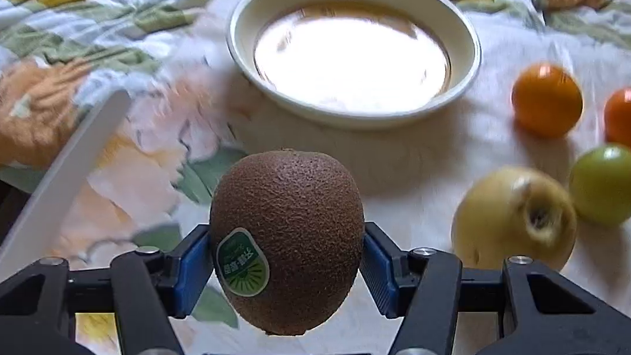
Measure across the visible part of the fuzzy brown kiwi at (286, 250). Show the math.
Real size: about 5.7 cm
Opposite edges: (286, 150), (286, 335)
Size in pixels = 335 - 150 = 185 px
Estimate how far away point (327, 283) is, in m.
0.118
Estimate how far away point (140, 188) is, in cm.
27.1
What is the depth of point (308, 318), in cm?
12.0
